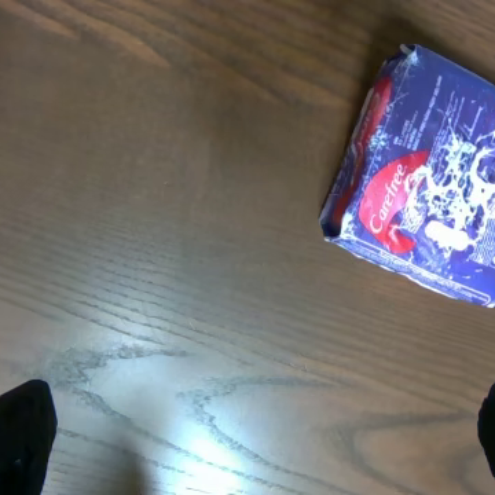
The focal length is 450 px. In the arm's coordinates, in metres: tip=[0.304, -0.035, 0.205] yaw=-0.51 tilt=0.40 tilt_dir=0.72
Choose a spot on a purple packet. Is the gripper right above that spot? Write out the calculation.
Purple packet: pixel (432, 205)
Spot straight below the gripper: (220, 272)
Error right in the picture ≈ 0.120 m
Error up in the picture ≈ 0.047 m
Picture right, in the arm's axes = (cos(yaw), sin(yaw)) = (cos(-0.51), sin(-0.51)) = (0.873, -0.488)
Picture up, in the arm's axes = (-sin(yaw), cos(yaw)) = (0.488, 0.873)
Move = error right × picture right + error up × picture up = 0.120 × (0.873, -0.488) + 0.047 × (0.488, 0.873) = (0.128, -0.018) m
New position = tip + move = (0.304, -0.035) + (0.128, -0.018) = (0.432, -0.053) m
Distance to move = √(0.128² + (-0.018)²) = 0.129 m
Lined up (within 0.02 m)? 0.129 ≥ 0.02, so no
